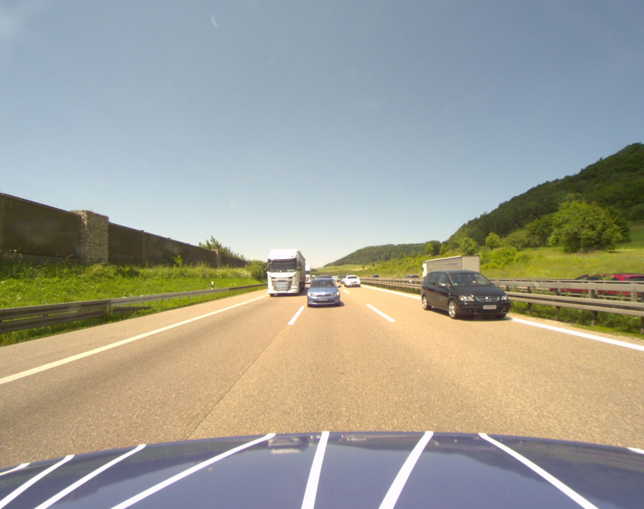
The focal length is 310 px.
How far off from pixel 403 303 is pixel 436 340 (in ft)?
31.3

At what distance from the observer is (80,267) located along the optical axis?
1871cm

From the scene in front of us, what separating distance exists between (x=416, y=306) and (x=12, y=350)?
1464 cm

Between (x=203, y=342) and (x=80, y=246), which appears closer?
(x=203, y=342)

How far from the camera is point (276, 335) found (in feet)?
28.4

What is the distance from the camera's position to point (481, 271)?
39.0m

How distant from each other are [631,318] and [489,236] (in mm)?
68779

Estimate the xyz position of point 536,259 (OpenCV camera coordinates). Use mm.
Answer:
(34769, 1041, 49094)

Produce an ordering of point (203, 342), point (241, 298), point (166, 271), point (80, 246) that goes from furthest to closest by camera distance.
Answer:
1. point (166, 271)
2. point (241, 298)
3. point (80, 246)
4. point (203, 342)

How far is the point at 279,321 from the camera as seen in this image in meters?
11.5

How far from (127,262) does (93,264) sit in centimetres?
462

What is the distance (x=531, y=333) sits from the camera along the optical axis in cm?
778

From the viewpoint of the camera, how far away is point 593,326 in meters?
8.18

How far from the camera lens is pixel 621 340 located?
688cm

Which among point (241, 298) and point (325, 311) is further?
point (241, 298)

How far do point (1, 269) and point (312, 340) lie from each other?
14699 mm

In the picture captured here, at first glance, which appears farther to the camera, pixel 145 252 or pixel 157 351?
pixel 145 252

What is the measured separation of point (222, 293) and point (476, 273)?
3114 centimetres

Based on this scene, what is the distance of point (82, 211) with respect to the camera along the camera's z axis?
1966 centimetres

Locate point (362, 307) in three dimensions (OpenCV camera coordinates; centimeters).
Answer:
(208, 272, 1520)

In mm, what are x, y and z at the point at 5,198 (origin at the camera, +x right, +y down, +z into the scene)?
(-14782, -2517, 14794)

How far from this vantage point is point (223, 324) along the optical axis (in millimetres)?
11058

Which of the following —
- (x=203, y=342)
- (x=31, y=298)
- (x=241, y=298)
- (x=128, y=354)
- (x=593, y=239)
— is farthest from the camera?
(x=593, y=239)
